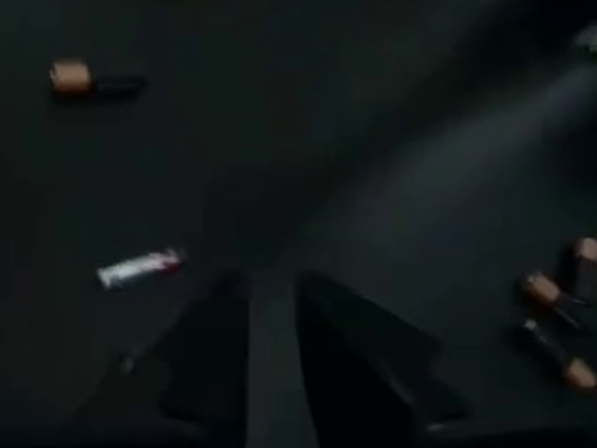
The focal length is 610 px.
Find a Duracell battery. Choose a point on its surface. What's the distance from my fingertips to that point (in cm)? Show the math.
Where the fingertips would meet: at (271, 297), depth ≈ 11.0 cm
Duracell battery: at (577, 373), depth ≈ 35.6 cm
Ahead = object depth - fingertip depth = 35.6 - 11.0 = 24.6 cm
Right of the fingertips ≈ 20.3 cm
Down from the fingertips ≈ 8.9 cm
Distance = sqrt(ahead^2 + right^2 + down^2) = sqrt(24.6^2 + 20.3^2 + 8.9^2) = 33.1 cm
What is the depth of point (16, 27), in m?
0.331
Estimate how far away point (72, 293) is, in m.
0.287
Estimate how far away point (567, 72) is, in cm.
48.8
